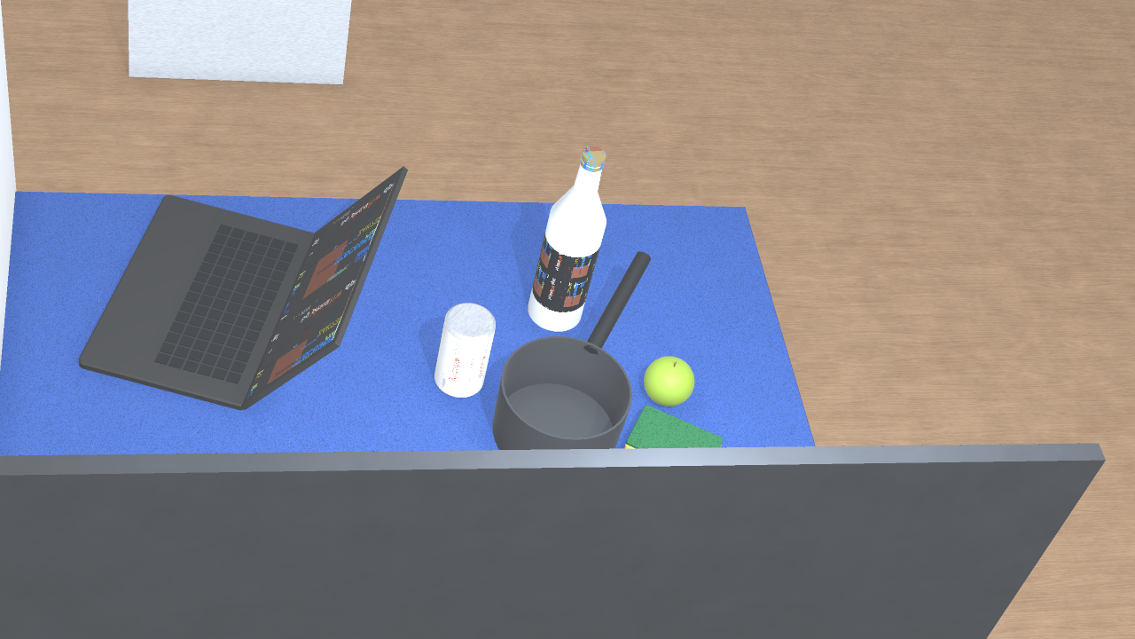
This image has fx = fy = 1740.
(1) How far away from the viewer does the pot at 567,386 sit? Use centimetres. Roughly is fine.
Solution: About 234 cm
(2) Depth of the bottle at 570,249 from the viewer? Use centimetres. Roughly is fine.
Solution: About 229 cm
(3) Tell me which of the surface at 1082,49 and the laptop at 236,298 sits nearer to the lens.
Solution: The laptop at 236,298
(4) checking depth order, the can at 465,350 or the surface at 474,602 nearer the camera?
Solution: The surface at 474,602
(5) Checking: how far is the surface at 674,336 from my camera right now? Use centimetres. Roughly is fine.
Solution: About 244 cm
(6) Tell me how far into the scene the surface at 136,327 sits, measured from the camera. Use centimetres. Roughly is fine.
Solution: About 227 cm
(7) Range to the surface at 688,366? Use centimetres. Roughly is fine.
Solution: About 233 cm
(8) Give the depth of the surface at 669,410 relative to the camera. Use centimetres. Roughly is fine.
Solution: About 235 cm
